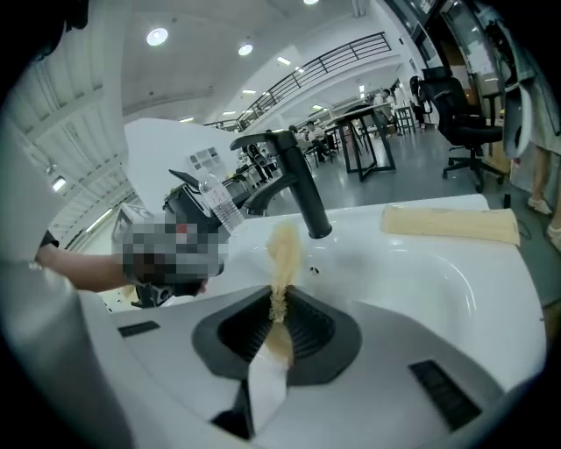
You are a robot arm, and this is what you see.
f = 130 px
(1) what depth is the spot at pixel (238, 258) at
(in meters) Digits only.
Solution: 0.315
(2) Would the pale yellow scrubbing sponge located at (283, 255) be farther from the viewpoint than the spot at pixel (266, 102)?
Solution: No
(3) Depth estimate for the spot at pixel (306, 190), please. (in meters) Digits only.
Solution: 0.193
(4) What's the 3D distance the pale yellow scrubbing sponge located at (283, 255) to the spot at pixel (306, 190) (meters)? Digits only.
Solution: 0.116
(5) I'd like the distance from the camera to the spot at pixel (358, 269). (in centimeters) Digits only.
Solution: 16.2
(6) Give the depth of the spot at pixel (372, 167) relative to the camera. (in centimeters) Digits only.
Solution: 147.1
